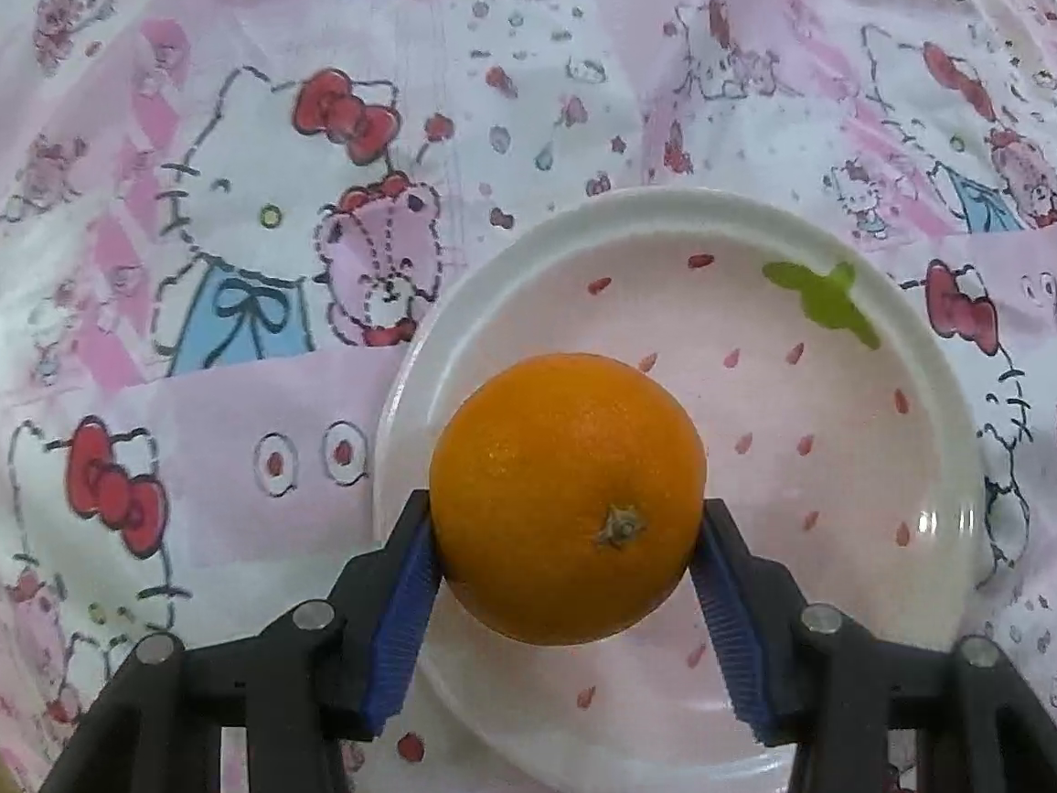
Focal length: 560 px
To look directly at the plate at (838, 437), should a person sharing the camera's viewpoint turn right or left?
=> Right.
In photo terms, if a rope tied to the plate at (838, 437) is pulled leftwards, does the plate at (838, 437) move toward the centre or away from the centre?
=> Toward the centre.
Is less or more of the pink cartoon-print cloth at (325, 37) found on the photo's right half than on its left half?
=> Less.
